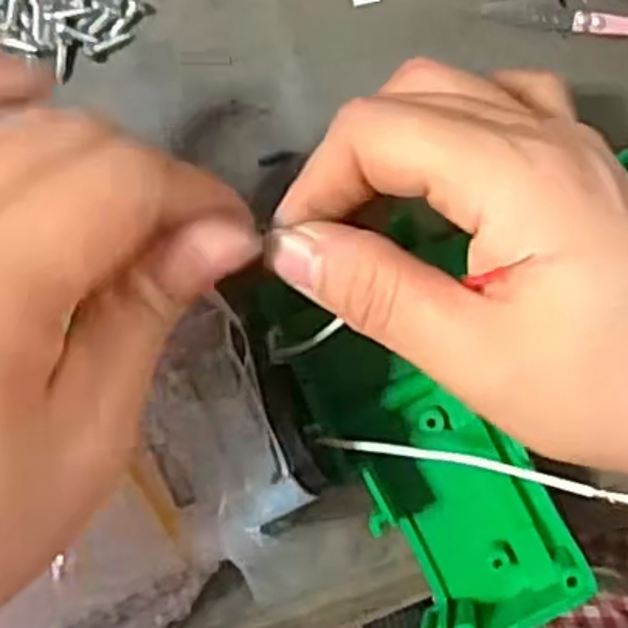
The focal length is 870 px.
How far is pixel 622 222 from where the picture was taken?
0.549ft

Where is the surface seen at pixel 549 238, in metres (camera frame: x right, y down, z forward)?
(0.046, -0.015, 0.167)

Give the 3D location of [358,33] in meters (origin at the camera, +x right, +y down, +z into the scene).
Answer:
(0.014, -0.090, 0.273)

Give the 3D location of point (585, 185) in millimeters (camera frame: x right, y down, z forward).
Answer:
(54, -26, 169)

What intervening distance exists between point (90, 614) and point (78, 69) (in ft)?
0.511

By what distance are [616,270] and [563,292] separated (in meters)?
0.011

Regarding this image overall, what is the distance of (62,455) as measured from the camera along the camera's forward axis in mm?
177

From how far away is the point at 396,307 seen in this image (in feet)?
0.599

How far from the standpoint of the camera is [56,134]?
0.602ft

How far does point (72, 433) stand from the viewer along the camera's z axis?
0.585 ft

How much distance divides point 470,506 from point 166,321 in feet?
0.409

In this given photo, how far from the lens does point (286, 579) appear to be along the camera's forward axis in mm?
279

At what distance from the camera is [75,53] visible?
0.279 m

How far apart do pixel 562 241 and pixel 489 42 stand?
0.128 m

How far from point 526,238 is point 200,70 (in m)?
0.146

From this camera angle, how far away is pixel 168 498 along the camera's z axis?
0.254 m

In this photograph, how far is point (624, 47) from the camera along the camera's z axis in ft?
0.875
